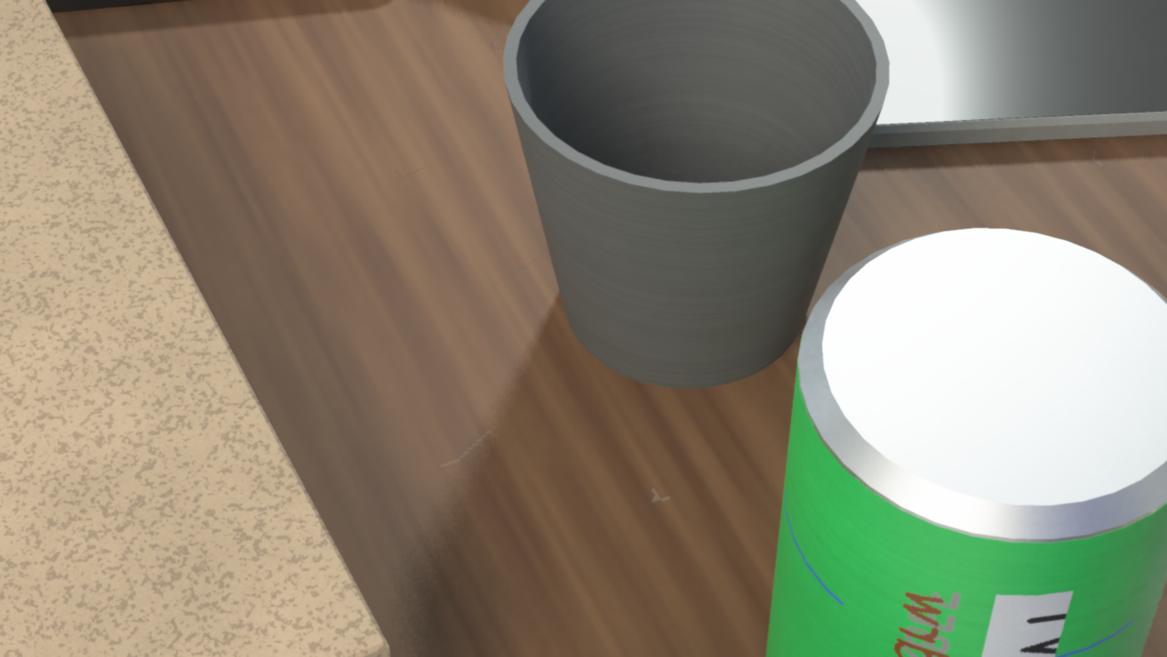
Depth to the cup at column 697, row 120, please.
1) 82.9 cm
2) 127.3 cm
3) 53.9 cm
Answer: 3
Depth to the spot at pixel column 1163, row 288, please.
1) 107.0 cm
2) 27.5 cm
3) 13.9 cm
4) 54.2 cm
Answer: 4
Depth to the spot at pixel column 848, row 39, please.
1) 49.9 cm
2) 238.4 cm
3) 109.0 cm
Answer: 1
